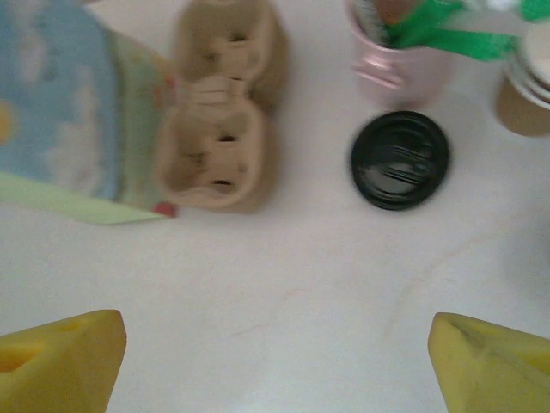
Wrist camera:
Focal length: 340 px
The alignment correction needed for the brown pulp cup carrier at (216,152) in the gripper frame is 6.2 centimetres to the left and 3.5 centimetres down.
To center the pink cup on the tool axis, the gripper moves 10.3 centimetres to the right and 4.1 centimetres up.
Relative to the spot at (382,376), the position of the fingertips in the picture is higher.
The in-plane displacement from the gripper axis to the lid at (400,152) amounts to 11.8 centimetres to the right and 2.7 centimetres down.
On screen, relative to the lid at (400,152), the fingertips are lower.
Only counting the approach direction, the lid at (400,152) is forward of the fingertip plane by 24.5 centimetres.
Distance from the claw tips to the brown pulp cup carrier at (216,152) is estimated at 27.7 centimetres.
